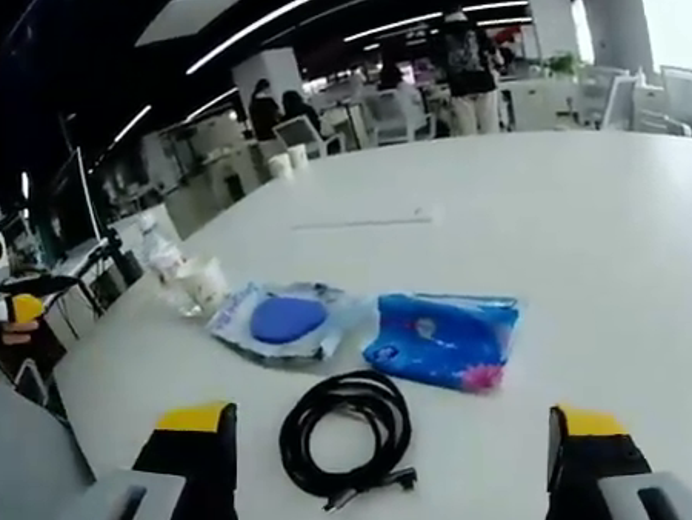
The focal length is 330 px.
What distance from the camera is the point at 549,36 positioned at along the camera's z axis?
351.3 centimetres

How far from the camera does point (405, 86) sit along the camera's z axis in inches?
105.79

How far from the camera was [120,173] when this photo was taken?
4.400 metres

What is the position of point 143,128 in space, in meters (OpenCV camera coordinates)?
(-3.518, -2.208, 4.433)

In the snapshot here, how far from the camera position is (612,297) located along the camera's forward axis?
243mm

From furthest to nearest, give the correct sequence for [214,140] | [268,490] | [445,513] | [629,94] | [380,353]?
1. [214,140]
2. [629,94]
3. [380,353]
4. [268,490]
5. [445,513]

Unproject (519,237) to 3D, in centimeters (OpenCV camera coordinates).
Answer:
(22.8, -3.1, 38.7)

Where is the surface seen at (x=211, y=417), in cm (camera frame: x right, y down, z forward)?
(-4.7, 5.2, 9.4)

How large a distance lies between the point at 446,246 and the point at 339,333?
7.76 inches

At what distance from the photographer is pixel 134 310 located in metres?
0.605

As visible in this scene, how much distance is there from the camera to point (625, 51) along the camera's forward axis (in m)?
2.527

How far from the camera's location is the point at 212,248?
2.429ft

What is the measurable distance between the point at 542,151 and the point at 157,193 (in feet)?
18.732

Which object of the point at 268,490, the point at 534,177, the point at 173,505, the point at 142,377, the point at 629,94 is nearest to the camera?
the point at 173,505

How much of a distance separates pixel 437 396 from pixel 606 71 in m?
3.251

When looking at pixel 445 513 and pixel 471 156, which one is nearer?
pixel 445 513

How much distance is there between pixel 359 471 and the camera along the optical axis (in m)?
0.190

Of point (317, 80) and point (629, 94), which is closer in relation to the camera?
point (629, 94)

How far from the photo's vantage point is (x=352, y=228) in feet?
1.878

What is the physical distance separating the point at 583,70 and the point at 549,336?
10.416ft

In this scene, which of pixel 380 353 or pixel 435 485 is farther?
pixel 380 353

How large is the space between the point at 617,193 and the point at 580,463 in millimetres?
550

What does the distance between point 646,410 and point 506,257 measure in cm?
24.9
